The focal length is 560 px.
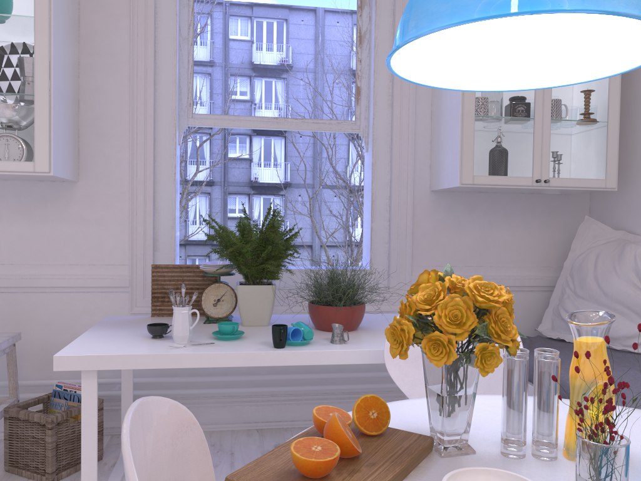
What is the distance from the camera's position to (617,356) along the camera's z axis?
247cm

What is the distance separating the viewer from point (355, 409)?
106cm

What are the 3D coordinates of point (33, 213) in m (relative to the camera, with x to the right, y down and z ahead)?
(-1.39, -0.13, 2.69)

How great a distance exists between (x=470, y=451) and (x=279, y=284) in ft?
6.42

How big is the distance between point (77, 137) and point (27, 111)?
1.31 ft

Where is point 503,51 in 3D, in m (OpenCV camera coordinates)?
(0.47, -0.49, 1.43)

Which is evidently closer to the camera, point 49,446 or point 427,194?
point 49,446

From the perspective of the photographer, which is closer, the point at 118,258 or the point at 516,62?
the point at 516,62

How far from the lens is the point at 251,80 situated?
2972 millimetres

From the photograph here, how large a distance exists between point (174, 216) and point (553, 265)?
6.84ft

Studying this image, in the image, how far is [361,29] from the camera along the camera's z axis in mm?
3044

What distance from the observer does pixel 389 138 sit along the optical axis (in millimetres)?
2984

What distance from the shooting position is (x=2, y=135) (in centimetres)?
229

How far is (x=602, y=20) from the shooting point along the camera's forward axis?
4.19 ft

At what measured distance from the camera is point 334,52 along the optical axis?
119 inches

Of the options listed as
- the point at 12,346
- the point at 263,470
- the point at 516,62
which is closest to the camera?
the point at 263,470

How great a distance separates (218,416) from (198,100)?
64.9 inches

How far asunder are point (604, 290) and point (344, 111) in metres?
1.60

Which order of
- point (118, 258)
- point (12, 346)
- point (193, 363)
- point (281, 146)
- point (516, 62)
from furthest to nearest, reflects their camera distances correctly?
point (281, 146)
point (118, 258)
point (12, 346)
point (193, 363)
point (516, 62)

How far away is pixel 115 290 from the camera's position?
2.75 meters

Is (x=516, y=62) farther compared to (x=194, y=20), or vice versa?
(x=194, y=20)

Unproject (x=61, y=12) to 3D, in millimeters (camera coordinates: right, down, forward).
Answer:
(-1133, -996, 2423)

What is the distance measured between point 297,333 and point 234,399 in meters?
1.06
